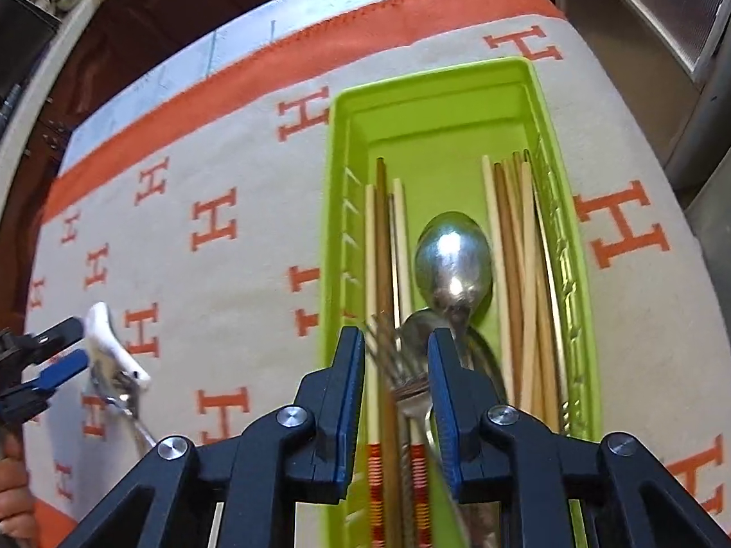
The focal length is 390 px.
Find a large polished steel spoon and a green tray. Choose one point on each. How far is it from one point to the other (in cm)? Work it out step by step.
Large polished steel spoon: pixel (453, 252), depth ≈ 19.7 cm
Green tray: pixel (431, 124), depth ≈ 23.8 cm
Difference across the image ≈ 7.9 cm
Depth difference = 23.8 − 19.7 = 4.1 cm
Straight-line distance = √(difference across the image² + depth difference²) = √(7.9² + 4.1²) = 8.9 cm
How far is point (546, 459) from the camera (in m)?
0.064
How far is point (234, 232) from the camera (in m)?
0.268
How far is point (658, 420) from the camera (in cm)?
14.9
